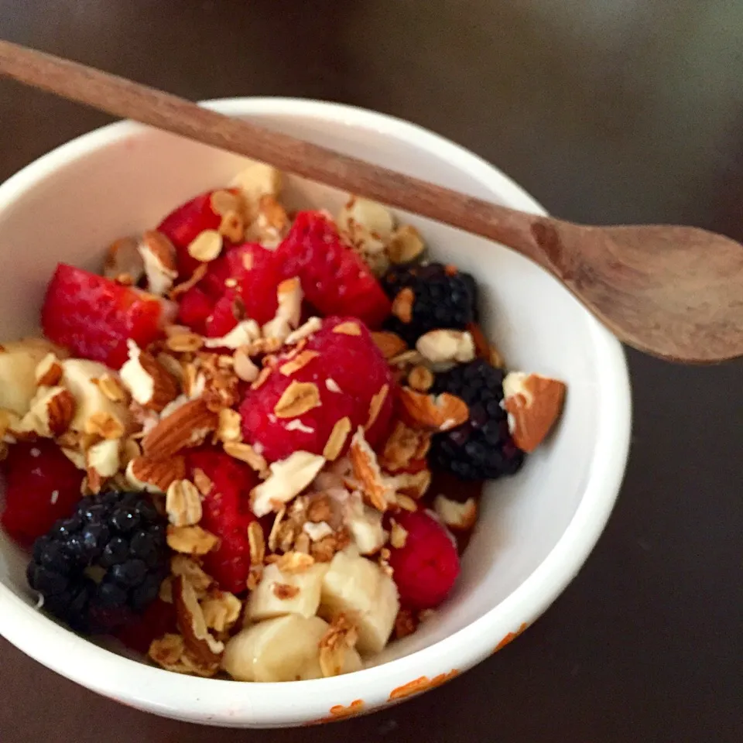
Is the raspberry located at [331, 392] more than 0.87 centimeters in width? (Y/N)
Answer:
Y
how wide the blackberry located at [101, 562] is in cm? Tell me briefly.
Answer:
I'd say 2.1 centimeters.
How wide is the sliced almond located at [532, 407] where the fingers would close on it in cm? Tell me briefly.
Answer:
0.9 centimeters wide.
